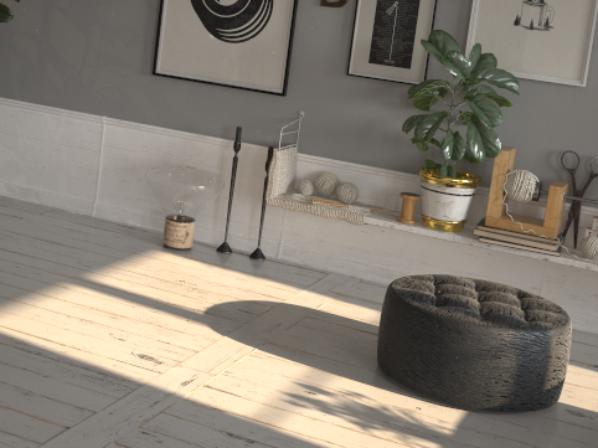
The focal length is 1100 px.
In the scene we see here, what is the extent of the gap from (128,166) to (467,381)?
2.80 m

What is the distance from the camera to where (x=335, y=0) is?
5.71 m

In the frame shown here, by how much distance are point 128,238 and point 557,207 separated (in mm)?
2268

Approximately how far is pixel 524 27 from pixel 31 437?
125 inches

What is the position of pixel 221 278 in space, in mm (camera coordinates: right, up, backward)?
(-387, -269, -5500)

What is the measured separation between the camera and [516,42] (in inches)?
213

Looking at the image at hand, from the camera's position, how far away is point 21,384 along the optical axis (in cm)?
383

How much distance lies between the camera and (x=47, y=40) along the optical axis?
637 cm

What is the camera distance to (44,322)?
4488 millimetres

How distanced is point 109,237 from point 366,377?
2090 mm

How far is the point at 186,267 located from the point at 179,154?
2.74 feet

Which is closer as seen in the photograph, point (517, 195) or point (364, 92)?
point (517, 195)

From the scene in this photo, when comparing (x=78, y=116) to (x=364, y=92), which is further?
(x=78, y=116)

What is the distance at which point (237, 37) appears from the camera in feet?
19.4

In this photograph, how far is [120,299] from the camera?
494 cm

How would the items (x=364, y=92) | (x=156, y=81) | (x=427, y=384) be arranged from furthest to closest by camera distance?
(x=156, y=81) > (x=364, y=92) > (x=427, y=384)

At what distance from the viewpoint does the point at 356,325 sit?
507 centimetres

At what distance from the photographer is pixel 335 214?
5.57 meters

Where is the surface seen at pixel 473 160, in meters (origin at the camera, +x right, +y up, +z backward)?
(0.86, 0.32, -5.53)

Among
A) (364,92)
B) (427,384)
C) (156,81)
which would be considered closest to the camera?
(427,384)

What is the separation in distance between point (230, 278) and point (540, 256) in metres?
1.48

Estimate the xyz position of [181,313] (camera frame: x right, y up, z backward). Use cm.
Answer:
(-52, -39, -487)

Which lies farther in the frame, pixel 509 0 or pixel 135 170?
pixel 135 170
